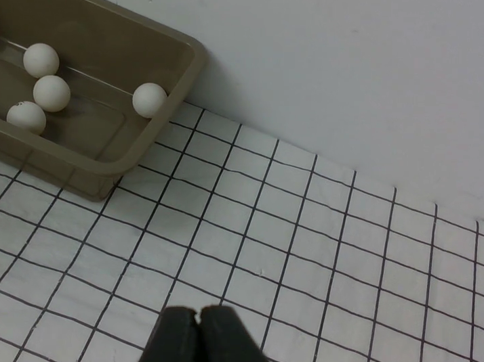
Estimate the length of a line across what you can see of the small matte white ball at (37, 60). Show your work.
Real size ≈ 4.1 cm
Edges: (23, 60), (59, 60)
Size in pixels = 59 - 23 = 36 px
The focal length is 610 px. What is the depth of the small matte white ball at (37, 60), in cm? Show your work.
Distance = focal length · real size / size in pixels = 610 · 4.1 / 36 = 69.5 cm
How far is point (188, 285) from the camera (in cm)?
58.3
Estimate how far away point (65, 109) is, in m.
0.700
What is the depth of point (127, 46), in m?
0.694
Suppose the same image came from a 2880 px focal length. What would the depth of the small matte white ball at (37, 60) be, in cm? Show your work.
Distance = focal length · real size / size in pixels = 2880 · 4.1 / 36 = 328.0 cm
